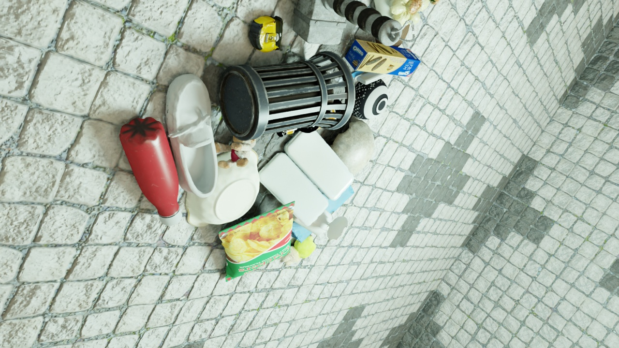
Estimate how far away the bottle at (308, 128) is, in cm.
104.0
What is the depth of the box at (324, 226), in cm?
117.9
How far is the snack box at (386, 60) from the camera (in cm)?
109.1
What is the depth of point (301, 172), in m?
1.091
